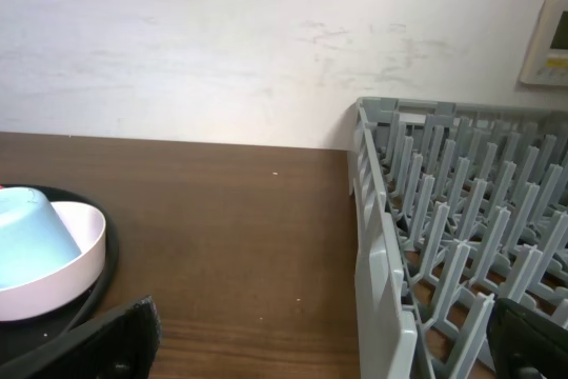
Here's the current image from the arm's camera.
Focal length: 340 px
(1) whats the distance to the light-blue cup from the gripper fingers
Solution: About 28.2 centimetres.
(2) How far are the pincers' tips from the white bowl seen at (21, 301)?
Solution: About 28.7 centimetres.
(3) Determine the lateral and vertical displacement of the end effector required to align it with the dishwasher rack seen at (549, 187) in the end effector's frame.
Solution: 26.8 centimetres right, 9.3 centimetres down.
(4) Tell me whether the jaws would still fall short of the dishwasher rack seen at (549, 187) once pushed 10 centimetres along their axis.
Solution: Yes.
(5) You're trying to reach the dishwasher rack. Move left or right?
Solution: Right.
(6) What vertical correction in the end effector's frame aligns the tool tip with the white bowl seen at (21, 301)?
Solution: 11.6 centimetres down.
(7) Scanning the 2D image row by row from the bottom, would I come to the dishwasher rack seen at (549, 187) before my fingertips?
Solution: No.
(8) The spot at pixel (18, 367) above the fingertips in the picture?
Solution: No.
